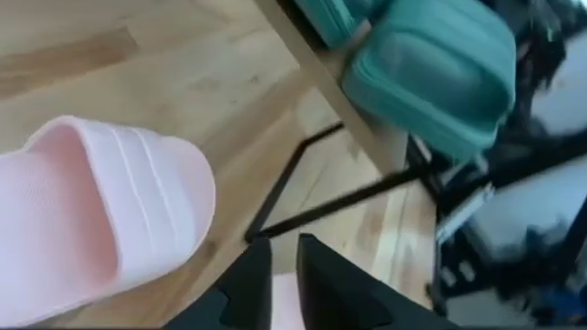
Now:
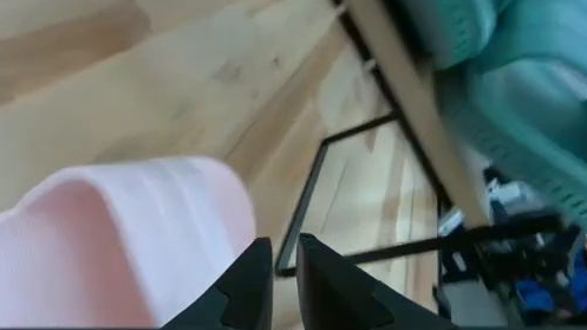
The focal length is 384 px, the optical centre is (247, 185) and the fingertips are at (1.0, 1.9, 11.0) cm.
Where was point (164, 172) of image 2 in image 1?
[132, 133]
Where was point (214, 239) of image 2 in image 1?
[173, 195]
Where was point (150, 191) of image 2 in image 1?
[119, 145]
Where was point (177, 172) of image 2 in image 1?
[143, 135]
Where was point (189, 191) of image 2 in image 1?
[151, 151]
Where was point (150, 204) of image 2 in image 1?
[119, 156]
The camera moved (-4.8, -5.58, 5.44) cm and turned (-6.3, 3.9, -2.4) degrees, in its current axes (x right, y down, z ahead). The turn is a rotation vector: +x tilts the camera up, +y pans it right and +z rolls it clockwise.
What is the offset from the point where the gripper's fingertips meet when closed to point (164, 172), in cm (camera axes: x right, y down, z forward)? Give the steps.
Same point in image 1: (132, 133)
Lens distortion: small
Without the rotation = (132, 133) rotated by (6.3, -3.9, 2.4) degrees = (103, 82)
Shift in y = 82 − 172 = -90 px
Pixels from centre = 82 − 185 = -103 px
Depth = (focal length × move down − pixels from centre × move ahead) ÷ shift = (384 × (-5.58) − (-103) × 5.44) ÷ (-90) = (-2142.72 − (-560.32)) ÷ (-90) = -1582.4 ÷ (-90) = 17.6 cm
Right of the camera = (x − centre x) × depth ÷ focal length = (164 − 247) × 17.6 ÷ 384 = -3.8 cm
Down from the camera = (y − centre y) × depth ÷ focal length = (172 − 185) × 17.6 ÷ 384 = -0.6 cm
Offset = (right, down, depth) − fingertips = (-3.8, -0.6, 17.6) − (1.0, 1.9, 11.0) = (-4.8, -2.5, 6.6) cm
If I closed now, would that point be between the fingertips? no
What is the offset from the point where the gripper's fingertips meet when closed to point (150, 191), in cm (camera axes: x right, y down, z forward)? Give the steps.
Same point in image 1: (119, 145)
Lens distortion: small
Without the rotation = (119, 145) rotated by (6.3, -3.9, 2.4) degrees = (89, 94)
Shift in y = 94 − 191 = -97 px
Pixels from centre = 94 − 185 = -91 px
Depth = (focal length × move down − pixels from centre × move ahead) ÷ shift = (384 × (-5.58) − (-91) × 5.44) ÷ (-97) = (-2142.72 − (-495.04)) ÷ (-97) = -1647.68 ÷ (-97) = 17.0 cm
Right of the camera = (x − centre x) × depth ÷ focal length = (150 − 247) × 17.0 ÷ 384 = -4.3 cm
Down from the camera = (y − centre y) × depth ÷ focal length = (191 − 185) × 17.0 ÷ 384 = 0.3 cm
Offset = (right, down, depth) − fingertips = (-4.3, 0.3, 17.0) − (1.0, 1.9, 11.0) = (-5.3, -1.6, 6.0) cm
If I closed now, would that point be between the fingertips? no
